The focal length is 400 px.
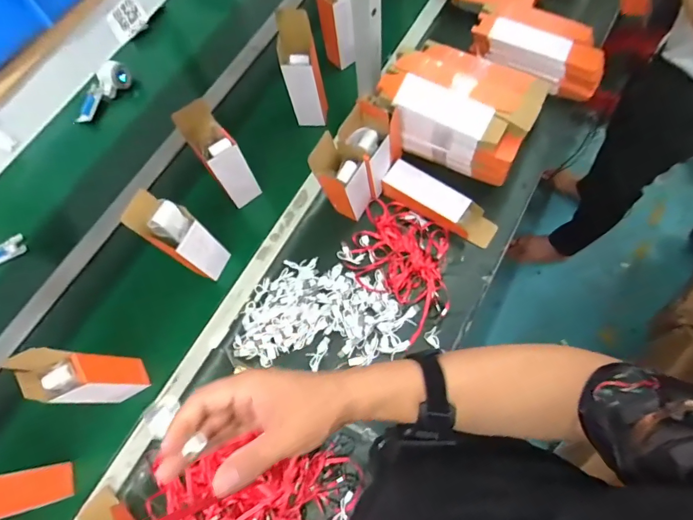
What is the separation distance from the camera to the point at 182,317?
0.90m

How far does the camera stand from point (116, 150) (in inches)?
45.11

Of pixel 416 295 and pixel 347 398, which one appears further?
pixel 416 295

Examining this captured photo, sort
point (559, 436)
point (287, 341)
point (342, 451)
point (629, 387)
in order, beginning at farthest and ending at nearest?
1. point (287, 341)
2. point (342, 451)
3. point (559, 436)
4. point (629, 387)

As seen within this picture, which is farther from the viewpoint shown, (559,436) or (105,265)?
(105,265)

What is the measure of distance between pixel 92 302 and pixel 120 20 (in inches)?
25.92

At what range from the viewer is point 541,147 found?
0.86 metres

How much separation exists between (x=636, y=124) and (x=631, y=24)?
0.800ft

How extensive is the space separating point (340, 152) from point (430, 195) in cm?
22.1

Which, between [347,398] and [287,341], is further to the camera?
[287,341]

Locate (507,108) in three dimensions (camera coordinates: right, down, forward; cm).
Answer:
(33.1, -30.8, 80.3)

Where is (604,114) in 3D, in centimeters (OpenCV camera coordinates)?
(74.5, -41.8, 111.4)

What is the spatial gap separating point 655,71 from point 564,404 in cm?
88.8

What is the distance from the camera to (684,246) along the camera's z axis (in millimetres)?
1572

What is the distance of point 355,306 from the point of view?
30.95 inches

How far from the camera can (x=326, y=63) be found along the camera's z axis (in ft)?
3.36

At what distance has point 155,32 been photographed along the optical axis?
1167 millimetres

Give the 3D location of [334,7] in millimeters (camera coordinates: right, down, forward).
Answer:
(-23, -538, 861)

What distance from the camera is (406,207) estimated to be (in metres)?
0.85

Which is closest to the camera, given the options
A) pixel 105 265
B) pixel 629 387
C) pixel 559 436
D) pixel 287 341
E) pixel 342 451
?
pixel 629 387

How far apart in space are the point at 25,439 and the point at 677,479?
1.05 m

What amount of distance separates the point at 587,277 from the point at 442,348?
1.19 meters

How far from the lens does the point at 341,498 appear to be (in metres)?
0.68
